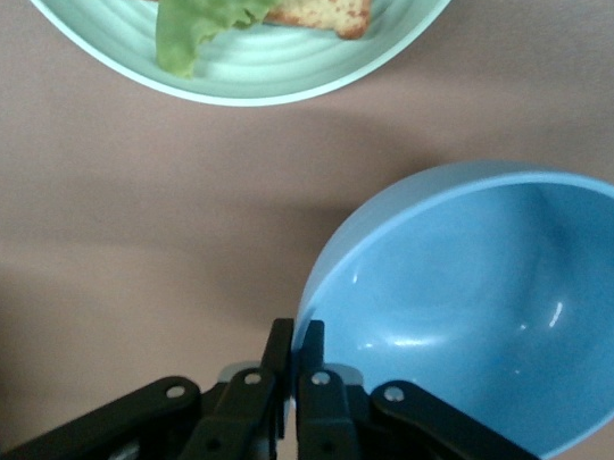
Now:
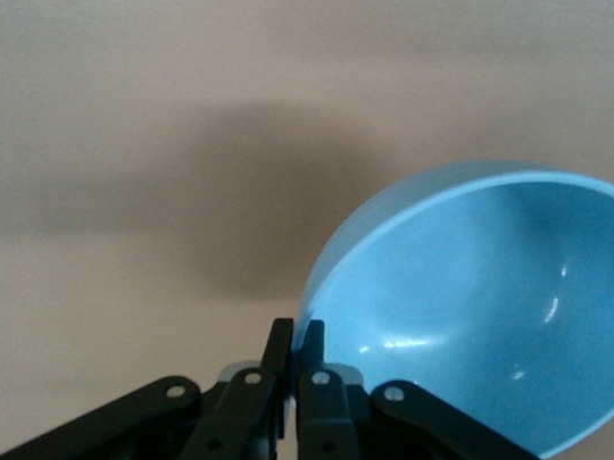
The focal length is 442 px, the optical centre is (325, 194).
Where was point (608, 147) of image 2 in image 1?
out of view
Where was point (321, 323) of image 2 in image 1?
on the gripper
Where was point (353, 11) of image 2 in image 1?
out of view
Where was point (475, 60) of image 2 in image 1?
out of view
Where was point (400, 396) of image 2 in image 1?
on the gripper
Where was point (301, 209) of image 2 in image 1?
out of view
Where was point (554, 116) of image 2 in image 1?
out of view
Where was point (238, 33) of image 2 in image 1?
out of view
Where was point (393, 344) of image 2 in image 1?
moved
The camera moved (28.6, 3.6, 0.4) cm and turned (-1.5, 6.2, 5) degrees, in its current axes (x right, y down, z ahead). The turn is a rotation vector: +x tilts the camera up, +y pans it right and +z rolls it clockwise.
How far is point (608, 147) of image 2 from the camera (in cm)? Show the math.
In image 1: out of view, so can't triangulate
Depth: about 28.1 cm
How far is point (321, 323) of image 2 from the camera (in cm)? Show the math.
In image 1: it moves with the camera, so can't triangulate
Depth: about 15.8 cm
